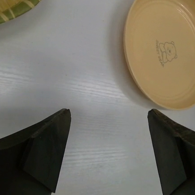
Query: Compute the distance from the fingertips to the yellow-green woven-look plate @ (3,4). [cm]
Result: The gap from the gripper tips to the yellow-green woven-look plate @ (3,4) is around 14.8 cm.
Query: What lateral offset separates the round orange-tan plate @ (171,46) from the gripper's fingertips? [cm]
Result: Taken left-right from the claw, the round orange-tan plate @ (171,46) is located 10.0 cm to the right.
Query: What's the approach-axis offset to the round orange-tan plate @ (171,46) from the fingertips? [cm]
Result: Along the gripper's pointing direction, the round orange-tan plate @ (171,46) lies ahead of the fingertips by 16.9 cm.
